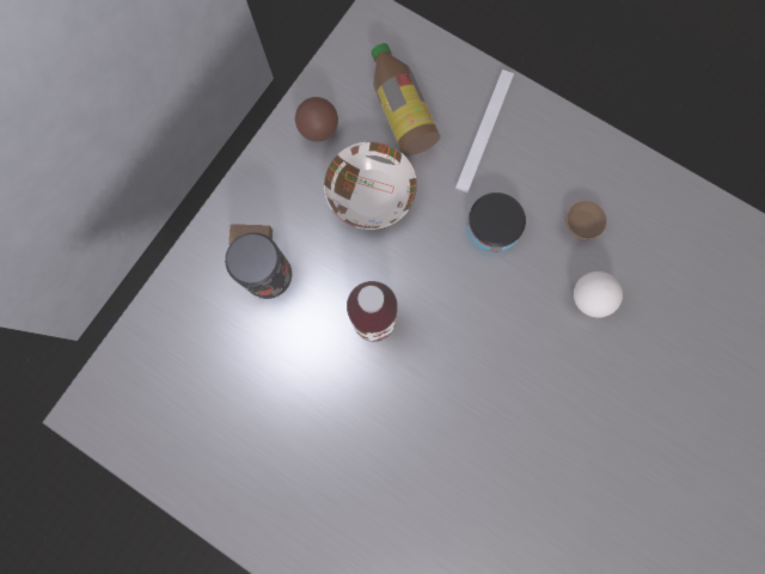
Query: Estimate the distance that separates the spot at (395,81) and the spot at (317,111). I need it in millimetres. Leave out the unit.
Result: 126
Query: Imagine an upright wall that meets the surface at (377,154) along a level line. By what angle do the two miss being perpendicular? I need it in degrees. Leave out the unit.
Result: 48
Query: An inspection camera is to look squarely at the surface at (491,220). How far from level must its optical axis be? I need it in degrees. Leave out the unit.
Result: 90
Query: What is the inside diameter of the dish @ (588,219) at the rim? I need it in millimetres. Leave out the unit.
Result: 58
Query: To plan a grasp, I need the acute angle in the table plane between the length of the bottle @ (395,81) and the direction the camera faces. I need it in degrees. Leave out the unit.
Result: 20
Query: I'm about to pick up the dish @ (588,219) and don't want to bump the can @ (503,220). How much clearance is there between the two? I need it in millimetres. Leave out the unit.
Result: 64
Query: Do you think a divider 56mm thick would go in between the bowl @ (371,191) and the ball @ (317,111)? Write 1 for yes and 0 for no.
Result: 0
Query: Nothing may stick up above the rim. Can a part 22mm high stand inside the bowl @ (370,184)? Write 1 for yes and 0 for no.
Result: 1
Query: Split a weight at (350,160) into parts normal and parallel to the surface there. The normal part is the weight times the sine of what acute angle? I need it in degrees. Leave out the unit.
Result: 42
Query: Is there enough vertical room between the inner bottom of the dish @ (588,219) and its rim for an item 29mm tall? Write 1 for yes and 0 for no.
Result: 0
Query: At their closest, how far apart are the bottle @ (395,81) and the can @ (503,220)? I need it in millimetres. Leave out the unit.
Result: 112
